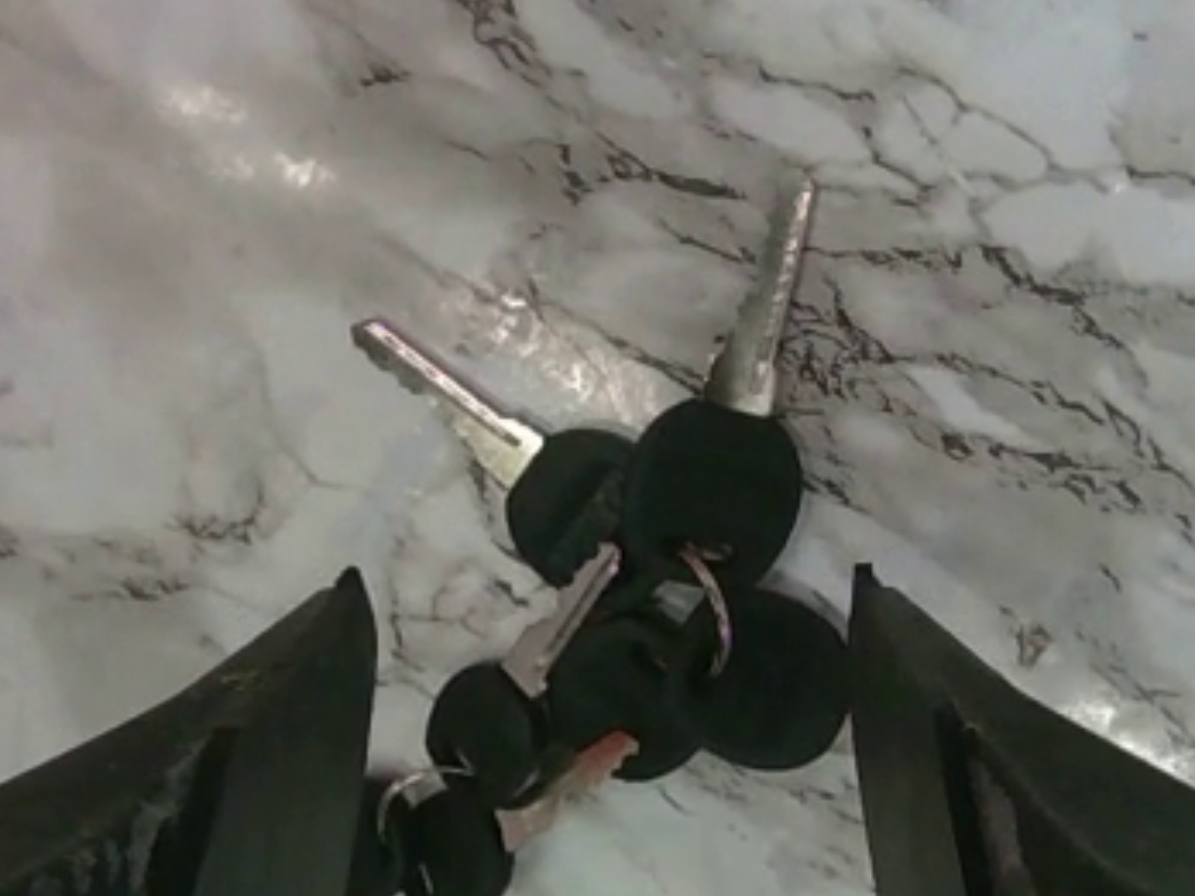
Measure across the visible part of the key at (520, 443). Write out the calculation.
True size ≈ 4.4 cm
Opposite edges: (421, 344), (610, 533)
Size in pixels = √((610 - 421)² + (533 - 344)²) = 267 px
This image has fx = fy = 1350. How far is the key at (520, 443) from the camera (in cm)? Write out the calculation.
Depth = focal length · true size / size in pixels = 1350 · 4.4 / 267 = 22.2 cm
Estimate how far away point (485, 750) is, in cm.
22.6
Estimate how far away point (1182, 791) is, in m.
0.090
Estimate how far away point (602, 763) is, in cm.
21.9
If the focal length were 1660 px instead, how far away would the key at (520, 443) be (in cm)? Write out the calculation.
Depth = focal length · true size / size in pixels = 1660 · 4.4 / 267 = 27.4 cm
